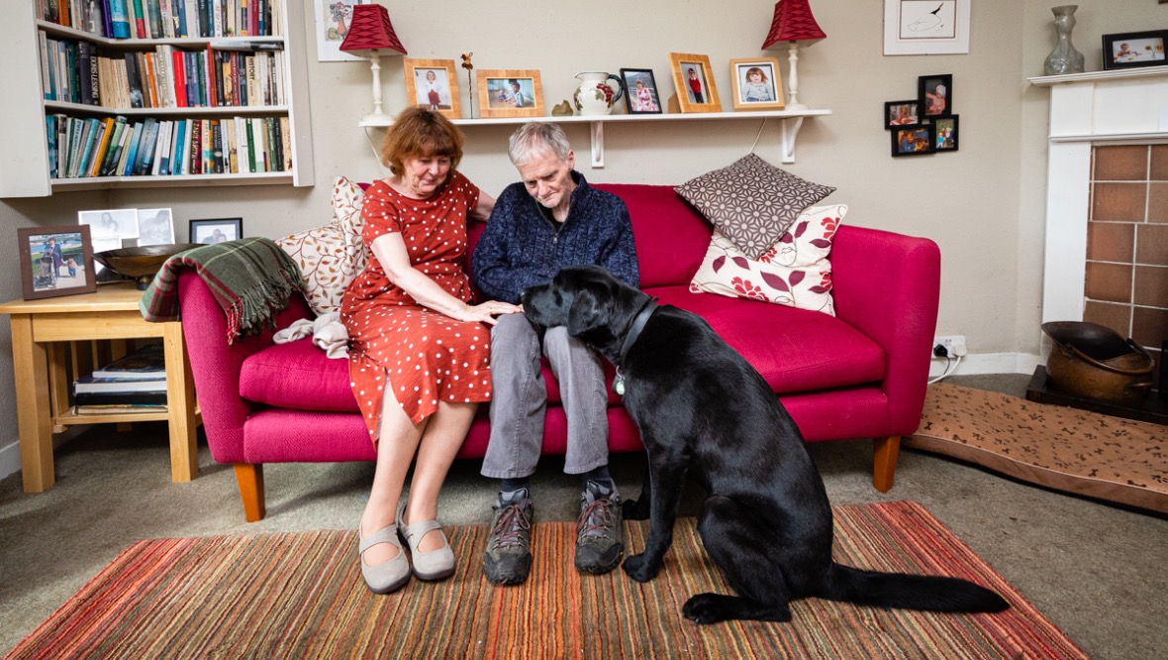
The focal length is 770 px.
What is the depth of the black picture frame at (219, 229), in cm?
279.1
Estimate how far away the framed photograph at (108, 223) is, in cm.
257.6
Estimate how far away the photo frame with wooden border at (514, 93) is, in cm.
279.9
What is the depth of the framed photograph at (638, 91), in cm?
285.9
